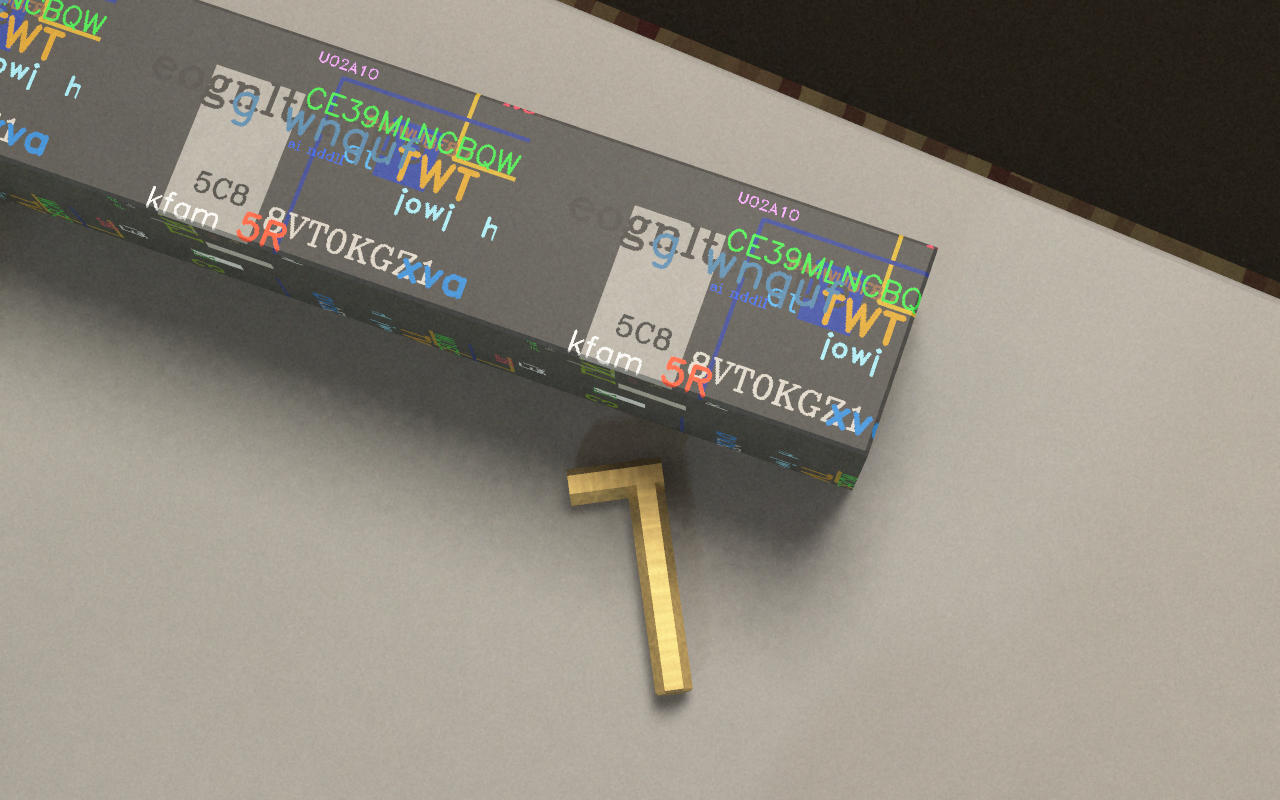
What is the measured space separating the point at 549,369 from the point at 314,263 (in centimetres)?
5.2

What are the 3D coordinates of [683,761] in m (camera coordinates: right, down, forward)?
(0.009, 0.072, 0.484)

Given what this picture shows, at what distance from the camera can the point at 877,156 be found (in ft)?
1.67

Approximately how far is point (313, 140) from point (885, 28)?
31.39 inches

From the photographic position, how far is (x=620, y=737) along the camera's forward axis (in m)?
0.48

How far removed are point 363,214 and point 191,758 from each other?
11.5cm

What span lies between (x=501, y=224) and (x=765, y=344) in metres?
0.06

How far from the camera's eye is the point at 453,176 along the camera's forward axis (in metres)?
0.47

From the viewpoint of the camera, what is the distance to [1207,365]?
499 mm

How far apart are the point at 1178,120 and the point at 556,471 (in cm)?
75.7

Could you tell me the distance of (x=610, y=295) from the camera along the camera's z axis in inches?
18.20

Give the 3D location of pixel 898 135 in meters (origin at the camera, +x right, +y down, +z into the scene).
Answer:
(0.145, -0.148, 1.358)

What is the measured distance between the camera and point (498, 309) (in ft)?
1.51

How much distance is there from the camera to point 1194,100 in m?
1.15

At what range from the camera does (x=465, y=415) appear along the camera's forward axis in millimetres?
499

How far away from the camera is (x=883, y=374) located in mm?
459

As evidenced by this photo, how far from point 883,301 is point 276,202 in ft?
0.39

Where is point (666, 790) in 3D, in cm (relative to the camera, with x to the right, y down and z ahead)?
(0.5, 7.8, 48.3)
